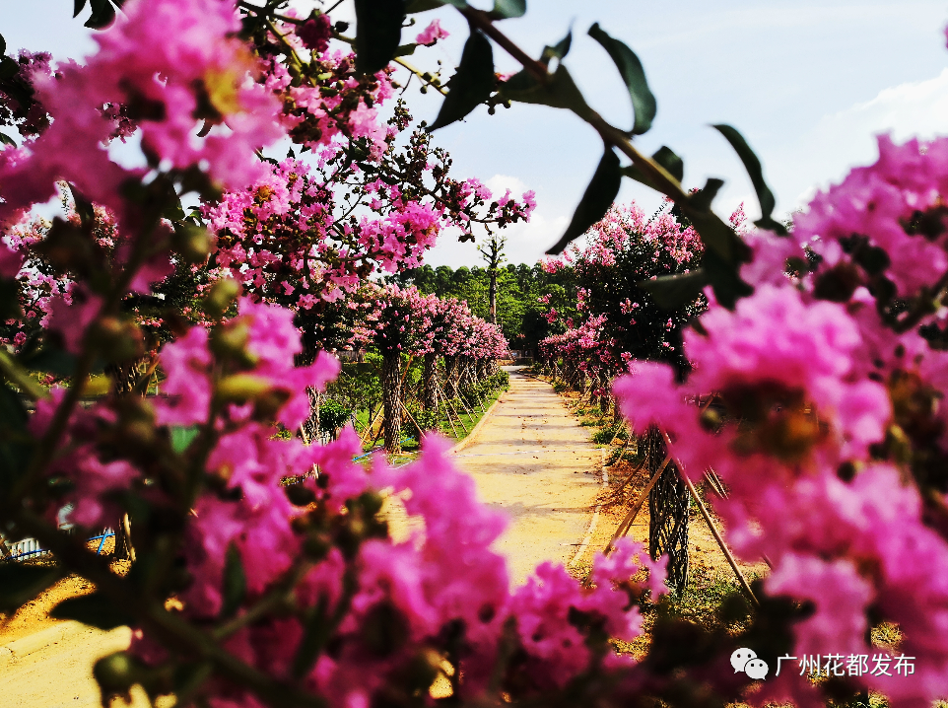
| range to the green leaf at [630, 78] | 372 millimeters. |
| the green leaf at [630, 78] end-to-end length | 55 millimeters. |
